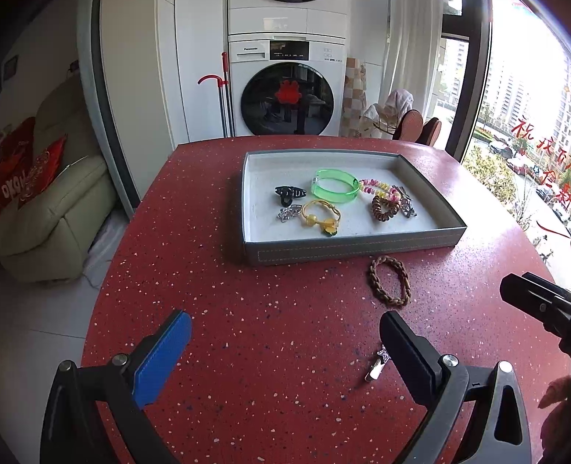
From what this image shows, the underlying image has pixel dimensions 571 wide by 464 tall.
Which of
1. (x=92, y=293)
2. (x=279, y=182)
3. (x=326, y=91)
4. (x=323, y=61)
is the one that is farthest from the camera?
(x=326, y=91)

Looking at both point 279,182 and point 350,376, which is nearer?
point 350,376

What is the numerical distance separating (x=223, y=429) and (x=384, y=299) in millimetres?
187

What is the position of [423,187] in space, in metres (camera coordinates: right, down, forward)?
(0.229, -0.077, 0.322)

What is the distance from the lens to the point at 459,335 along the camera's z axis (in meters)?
0.165

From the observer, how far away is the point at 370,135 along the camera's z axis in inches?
39.54

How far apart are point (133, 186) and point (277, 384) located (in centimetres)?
113.0

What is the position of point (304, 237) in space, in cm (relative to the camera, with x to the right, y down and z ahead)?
(2.2, 0.6, 25.9)

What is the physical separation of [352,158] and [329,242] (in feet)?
0.759

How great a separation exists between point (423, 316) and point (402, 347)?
0.144 metres

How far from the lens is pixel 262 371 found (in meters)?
0.155

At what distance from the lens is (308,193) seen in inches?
12.69

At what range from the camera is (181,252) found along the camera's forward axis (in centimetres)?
24.7

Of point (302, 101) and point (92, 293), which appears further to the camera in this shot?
point (302, 101)

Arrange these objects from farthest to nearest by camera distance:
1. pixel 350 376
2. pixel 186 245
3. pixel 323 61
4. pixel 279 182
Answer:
pixel 323 61 → pixel 279 182 → pixel 186 245 → pixel 350 376

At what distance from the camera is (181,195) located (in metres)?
0.333

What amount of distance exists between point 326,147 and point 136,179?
91.7 centimetres

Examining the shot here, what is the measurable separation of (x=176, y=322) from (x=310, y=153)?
339 millimetres

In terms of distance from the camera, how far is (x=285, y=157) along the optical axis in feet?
1.199

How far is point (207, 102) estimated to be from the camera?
3.272ft

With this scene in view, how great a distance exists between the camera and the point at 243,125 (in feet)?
3.681

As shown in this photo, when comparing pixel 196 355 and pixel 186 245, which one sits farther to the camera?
pixel 186 245

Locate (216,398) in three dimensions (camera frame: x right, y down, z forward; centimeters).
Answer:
(-5.4, 12.9, 13.6)
